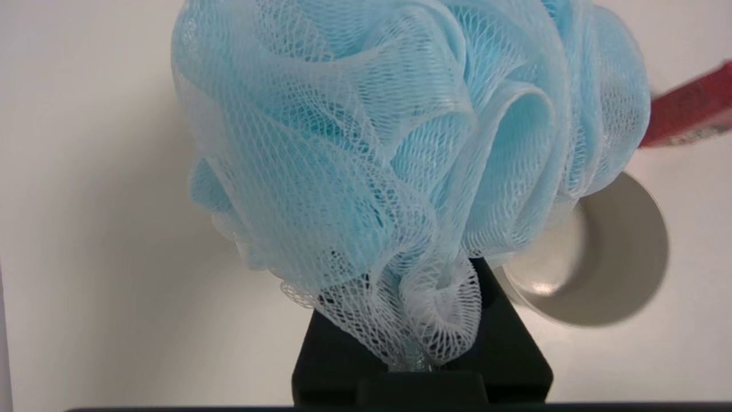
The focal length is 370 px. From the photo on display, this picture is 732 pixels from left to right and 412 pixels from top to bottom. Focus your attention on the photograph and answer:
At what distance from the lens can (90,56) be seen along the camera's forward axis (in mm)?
349

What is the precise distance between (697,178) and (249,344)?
1.307 ft

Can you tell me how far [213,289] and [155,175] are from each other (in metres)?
0.12

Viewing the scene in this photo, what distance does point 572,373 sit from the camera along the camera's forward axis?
28.6cm

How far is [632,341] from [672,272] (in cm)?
6.6

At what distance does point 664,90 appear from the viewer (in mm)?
322

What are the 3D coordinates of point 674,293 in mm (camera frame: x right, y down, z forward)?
(252, 73, 294)

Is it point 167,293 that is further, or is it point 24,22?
point 24,22

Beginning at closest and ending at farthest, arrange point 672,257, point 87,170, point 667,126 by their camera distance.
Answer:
point 667,126
point 672,257
point 87,170

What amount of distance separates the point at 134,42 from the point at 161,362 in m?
0.29

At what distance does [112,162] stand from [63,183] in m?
0.05

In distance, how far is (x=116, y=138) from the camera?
0.33 m

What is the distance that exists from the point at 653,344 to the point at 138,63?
1.668ft

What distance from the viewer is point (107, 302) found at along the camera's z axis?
30.8 centimetres

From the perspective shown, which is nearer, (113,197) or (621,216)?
(621,216)

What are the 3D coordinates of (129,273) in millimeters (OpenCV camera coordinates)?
(-198, 60, 312)

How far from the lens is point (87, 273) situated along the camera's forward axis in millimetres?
313

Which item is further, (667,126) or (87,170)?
(87,170)

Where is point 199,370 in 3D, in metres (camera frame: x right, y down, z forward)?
(-0.131, 0.135, 0.296)

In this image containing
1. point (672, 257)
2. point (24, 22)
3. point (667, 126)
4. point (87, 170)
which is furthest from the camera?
point (24, 22)

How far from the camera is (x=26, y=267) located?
1.040 feet

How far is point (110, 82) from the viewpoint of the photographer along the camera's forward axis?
344 mm

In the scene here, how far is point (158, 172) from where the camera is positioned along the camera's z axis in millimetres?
326
